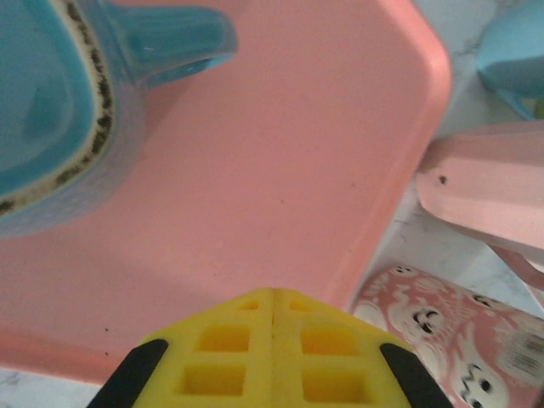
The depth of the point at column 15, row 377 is 15 centimeters.
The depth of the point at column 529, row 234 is 18 centimeters.
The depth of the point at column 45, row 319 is 15 centimeters.
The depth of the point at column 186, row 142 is 17 centimeters.
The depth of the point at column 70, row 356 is 16 centimeters.
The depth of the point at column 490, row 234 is 20 centimeters.
